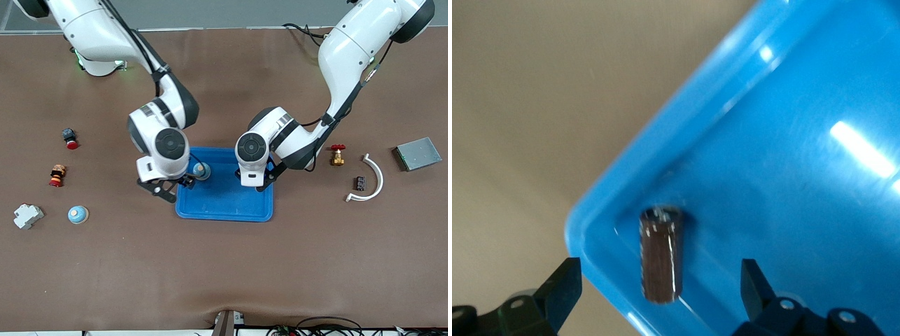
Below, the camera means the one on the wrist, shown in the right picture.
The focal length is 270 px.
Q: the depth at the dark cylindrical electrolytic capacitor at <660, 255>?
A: It's 163 millimeters away.
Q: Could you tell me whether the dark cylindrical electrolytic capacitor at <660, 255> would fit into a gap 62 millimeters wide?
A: yes
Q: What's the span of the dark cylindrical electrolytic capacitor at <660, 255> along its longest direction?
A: I make the dark cylindrical electrolytic capacitor at <660, 255> about 62 millimeters.
